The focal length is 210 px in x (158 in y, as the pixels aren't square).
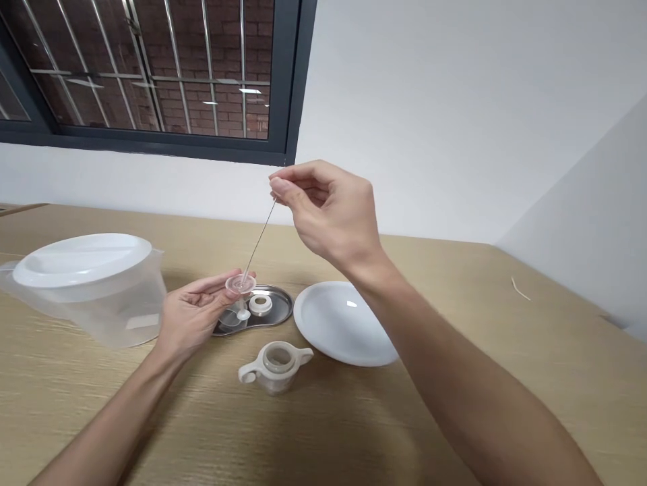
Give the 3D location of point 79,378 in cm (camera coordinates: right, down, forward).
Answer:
(-34.7, 25.7, 24.1)

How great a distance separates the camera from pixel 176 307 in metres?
0.212

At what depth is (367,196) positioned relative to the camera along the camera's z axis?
0.160 meters

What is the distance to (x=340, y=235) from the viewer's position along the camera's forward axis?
159 mm

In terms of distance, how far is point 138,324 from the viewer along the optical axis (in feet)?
1.070

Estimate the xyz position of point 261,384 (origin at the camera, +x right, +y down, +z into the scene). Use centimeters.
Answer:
(-8.8, 26.3, 28.5)

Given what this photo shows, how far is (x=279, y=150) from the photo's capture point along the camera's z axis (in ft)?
2.228

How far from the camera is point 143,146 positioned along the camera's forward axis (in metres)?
0.644

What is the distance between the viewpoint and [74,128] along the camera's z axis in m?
0.576

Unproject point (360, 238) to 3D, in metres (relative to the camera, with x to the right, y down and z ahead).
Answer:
(0.026, -0.004, 0.162)

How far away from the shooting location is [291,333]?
380 millimetres

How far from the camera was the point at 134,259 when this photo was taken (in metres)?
0.221
